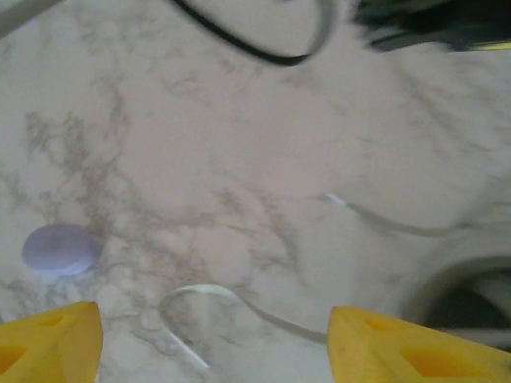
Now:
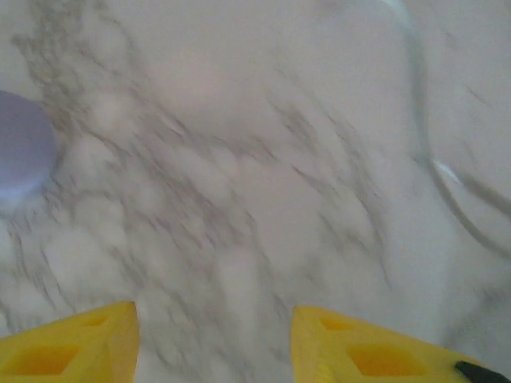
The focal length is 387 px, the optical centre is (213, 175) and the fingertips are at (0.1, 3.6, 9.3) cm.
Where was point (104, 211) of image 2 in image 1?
[122, 272]
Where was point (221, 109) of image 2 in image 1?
[181, 203]
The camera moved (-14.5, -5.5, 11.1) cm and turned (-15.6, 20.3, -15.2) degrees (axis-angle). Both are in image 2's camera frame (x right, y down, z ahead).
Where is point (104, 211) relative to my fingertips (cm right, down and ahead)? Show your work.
Same point in image 1: (122, 272)
Lens distortion: small
Without the rotation = (122, 272) rotated by (15.6, -20.3, 15.2) degrees = (-51, 121)
Parallax in x = -51 - 104 = -155 px
Pixels from centre = -51 - 213 = -264 px
Depth = (focal length * move right - pixels from centre * move ahead) / parallax = (387 * (-14.5) - (-264) * 11.1) / (-155) = (-5611.5 - (-2930.4)) / (-155) = -2681.1 / (-155) = 17.3 cm
Right of the camera = (x - centre x) * depth / focal length = (104 - 213) * 17.3 / 387 = -4.9 cm
Down from the camera = (y - centre y) * depth / focal length = (211 - 175) * 17.3 / 387 = 1.6 cm
From the fingertips = (right, down, depth) - fingertips = (-4.9, 1.6, 17.3) - (0.1, 3.6, 9.3) = (-5.0, -2.0, 8.0) cm
Between the fingers? no
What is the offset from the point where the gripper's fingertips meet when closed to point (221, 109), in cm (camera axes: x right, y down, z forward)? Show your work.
Same point in image 1: (181, 203)
Lens distortion: small
Without the rotation = (181, 203) rotated by (15.6, -20.3, 15.2) degrees = (39, 63)
Parallax in x = 39 - 221 = -182 px
Pixels from centre = 39 - 213 = -174 px
Depth = (focal length * move right - pixels from centre * move ahead) / parallax = (387 * (-14.5) - (-174) * 11.1) / (-182) = (-5611.5 - (-1931.4)) / (-182) = -3680.1 / (-182) = 20.2 cm
Right of the camera = (x - centre x) * depth / focal length = (221 - 213) * 20.2 / 387 = 0.4 cm
Down from the camera = (y - centre y) * depth / focal length = (109 - 175) * 20.2 / 387 = -3.4 cm
From the fingertips = (right, down, depth) - fingertips = (0.4, -3.4, 20.2) - (0.1, 3.6, 9.3) = (0.3, -7.0, 10.9) cm
Between the fingers? no
